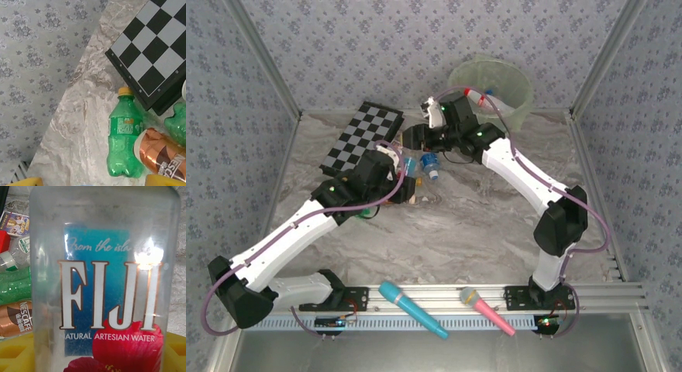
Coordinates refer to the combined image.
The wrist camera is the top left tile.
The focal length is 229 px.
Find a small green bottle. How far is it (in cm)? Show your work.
Pixel: (124, 138)
Opposite edges: (125, 87), (125, 176)
Apparent size = 176 - 87 = 89 px
Real size ≈ 15.6 cm
Distance = focal length * real size / apparent size = 229 * 15.6 / 89 = 40.1 cm
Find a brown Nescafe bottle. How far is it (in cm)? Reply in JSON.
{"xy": [169, 164], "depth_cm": 30.9}
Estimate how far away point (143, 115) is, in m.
0.431
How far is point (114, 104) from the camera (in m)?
0.493
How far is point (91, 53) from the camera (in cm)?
60.4
